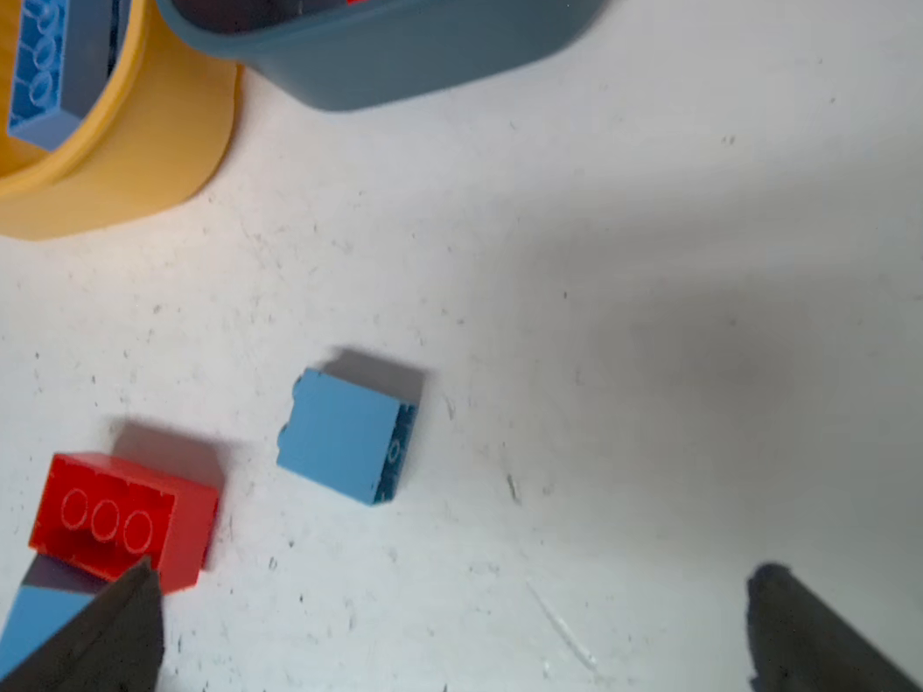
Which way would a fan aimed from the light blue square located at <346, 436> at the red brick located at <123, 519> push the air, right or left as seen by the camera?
Left.
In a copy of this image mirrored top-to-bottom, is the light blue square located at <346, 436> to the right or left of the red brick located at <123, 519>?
Right.
